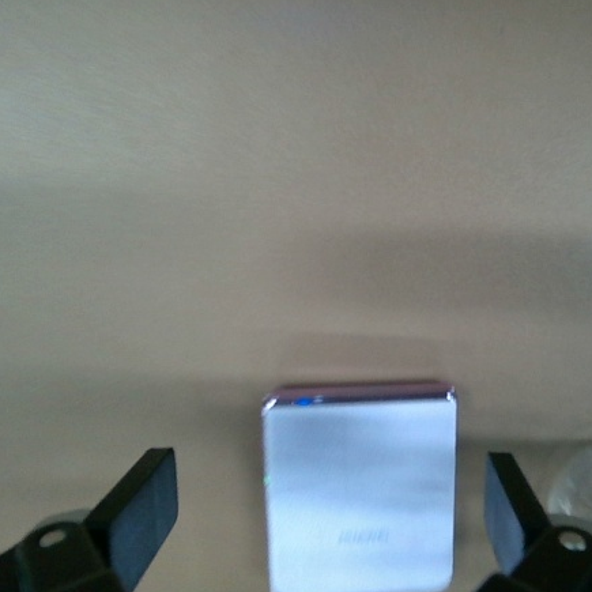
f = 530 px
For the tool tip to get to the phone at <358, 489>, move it 1 centimetre right, 3 centimetres down and 5 centimetres forward.
